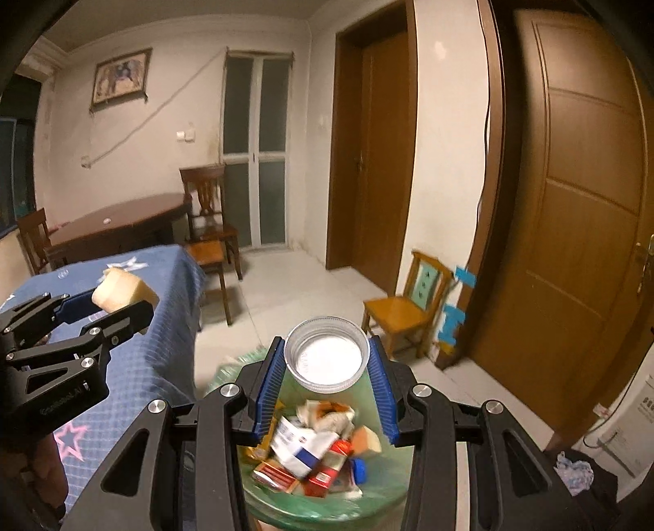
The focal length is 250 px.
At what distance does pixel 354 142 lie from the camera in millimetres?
1941

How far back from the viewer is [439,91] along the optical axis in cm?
102.1

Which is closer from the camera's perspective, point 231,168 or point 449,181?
point 449,181

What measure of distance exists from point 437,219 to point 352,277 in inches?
43.97

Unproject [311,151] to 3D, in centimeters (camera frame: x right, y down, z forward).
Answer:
(-15.8, -129.0, 237.8)

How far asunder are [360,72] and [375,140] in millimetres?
745

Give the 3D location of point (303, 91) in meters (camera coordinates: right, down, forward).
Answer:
(-0.251, -2.010, 2.187)

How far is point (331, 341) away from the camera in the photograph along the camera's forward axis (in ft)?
0.442

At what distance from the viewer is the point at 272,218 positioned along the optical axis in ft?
9.081

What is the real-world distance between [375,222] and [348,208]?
0.364m

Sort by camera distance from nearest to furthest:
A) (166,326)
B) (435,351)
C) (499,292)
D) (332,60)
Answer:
(166,326), (499,292), (435,351), (332,60)

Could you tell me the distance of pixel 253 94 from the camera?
6.705 ft

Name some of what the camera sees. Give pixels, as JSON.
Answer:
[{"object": "blue bottle cap", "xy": [359, 467]}, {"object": "round clear plastic lid", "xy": [325, 354]}, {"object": "white-and-blue packet", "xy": [300, 447]}, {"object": "green bin", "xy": [285, 505]}]

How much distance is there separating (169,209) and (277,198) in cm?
146.8

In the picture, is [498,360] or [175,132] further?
[175,132]

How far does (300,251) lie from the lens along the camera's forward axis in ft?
9.144

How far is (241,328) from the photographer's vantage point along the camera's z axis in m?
1.578

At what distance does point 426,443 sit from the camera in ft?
0.173
